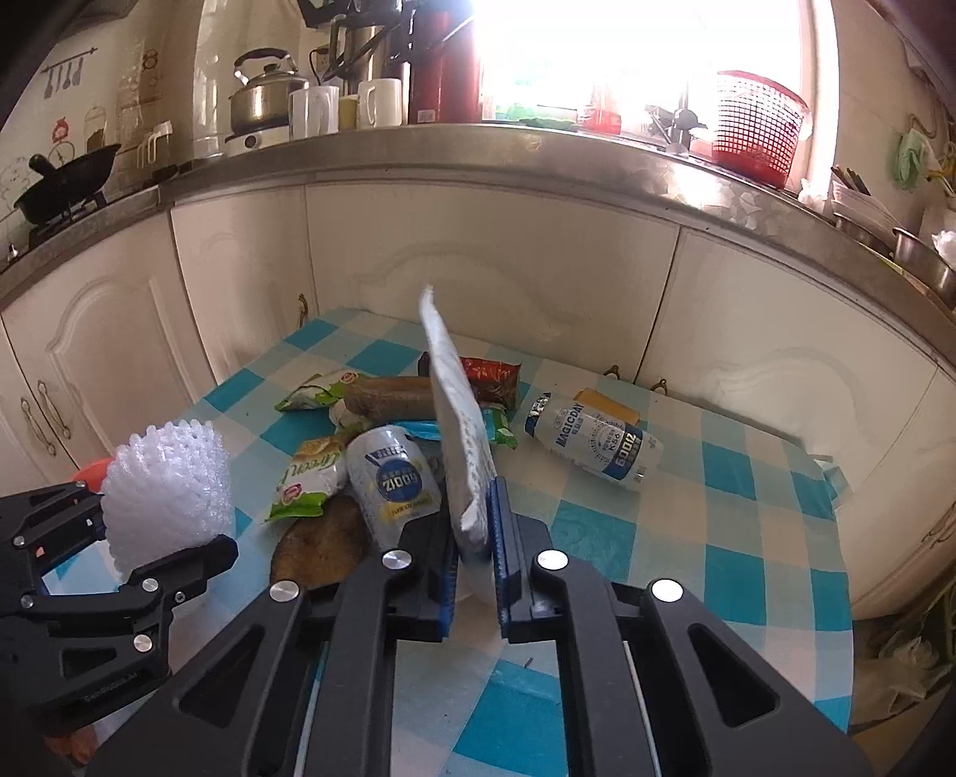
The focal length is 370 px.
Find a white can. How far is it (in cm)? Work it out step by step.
Location: (602, 443)
Edge pixels: (579, 465), (605, 413)
Apparent size = sqrt((605 - 579)^2 + (465 - 413)^2) = 58 px
Real size: about 3.9 cm
Distance from the camera = focal length * real size / apparent size = 370 * 3.9 / 58 = 24.9 cm
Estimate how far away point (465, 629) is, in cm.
16.1
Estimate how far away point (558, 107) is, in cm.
64.8
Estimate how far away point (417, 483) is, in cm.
16.9
